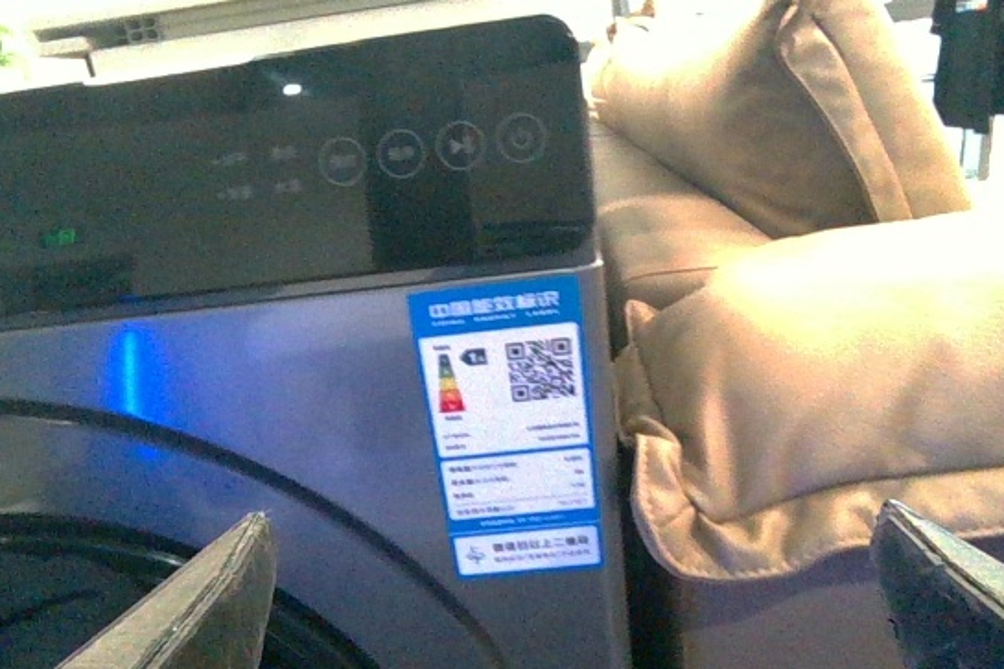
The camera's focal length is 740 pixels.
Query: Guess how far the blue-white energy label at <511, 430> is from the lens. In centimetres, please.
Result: Roughly 31.0cm
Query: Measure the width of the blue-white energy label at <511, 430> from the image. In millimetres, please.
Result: Roughly 68mm
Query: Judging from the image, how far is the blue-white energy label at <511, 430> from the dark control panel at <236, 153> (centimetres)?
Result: Roughly 15.3cm
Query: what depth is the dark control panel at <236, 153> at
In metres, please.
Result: Roughly 0.274m
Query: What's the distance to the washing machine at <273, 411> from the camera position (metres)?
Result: Roughly 0.310m
